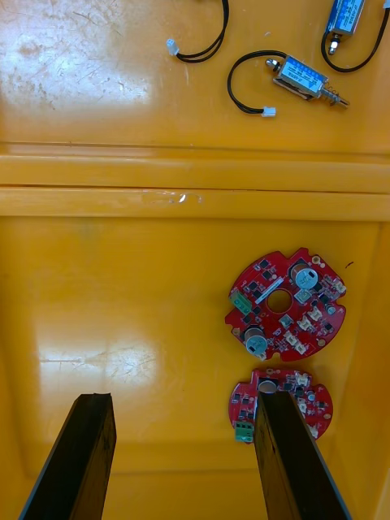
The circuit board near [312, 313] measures 9 cm across.
